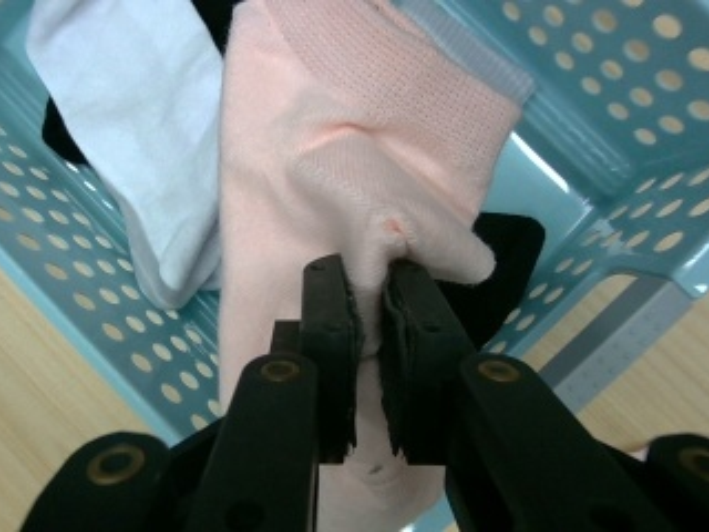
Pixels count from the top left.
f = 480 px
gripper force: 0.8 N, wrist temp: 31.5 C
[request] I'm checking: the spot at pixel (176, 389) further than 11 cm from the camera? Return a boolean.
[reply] true
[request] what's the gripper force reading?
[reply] 0.8 N
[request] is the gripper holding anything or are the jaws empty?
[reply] The jaws are pinching a piece of pink fabric.
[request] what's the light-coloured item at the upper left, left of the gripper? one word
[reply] Sock
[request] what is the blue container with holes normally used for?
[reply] Holding or carrying small items
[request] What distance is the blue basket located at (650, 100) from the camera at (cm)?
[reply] 18.5 cm
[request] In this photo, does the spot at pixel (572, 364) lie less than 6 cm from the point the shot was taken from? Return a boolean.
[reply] false
